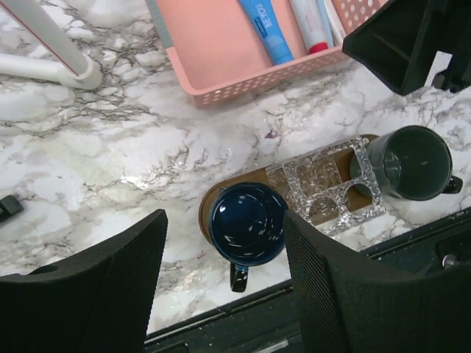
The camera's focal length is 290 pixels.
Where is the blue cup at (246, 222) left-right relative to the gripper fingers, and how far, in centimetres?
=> right by 1.9 centimetres
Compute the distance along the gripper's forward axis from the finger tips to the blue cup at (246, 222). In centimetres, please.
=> 12.1 centimetres
